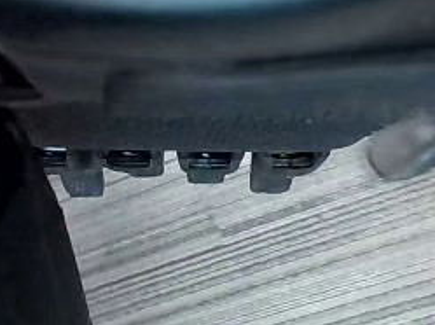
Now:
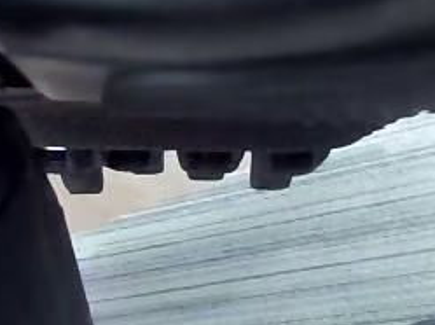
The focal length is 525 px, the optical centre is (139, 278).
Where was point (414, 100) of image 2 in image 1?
on the gripper
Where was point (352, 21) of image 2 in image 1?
on the gripper
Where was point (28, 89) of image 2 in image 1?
on the gripper
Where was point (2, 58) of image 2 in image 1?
on the gripper
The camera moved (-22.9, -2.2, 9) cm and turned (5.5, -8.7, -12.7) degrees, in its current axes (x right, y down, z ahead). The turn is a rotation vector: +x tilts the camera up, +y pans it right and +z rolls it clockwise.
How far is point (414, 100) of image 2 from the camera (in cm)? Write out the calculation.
Match in image 1: it moves with the camera, so can't triangulate
Depth by eye ≈ 6.4 cm
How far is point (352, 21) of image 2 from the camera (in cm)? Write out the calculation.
Match in image 1: it moves with the camera, so can't triangulate
Depth by eye ≈ 4.9 cm
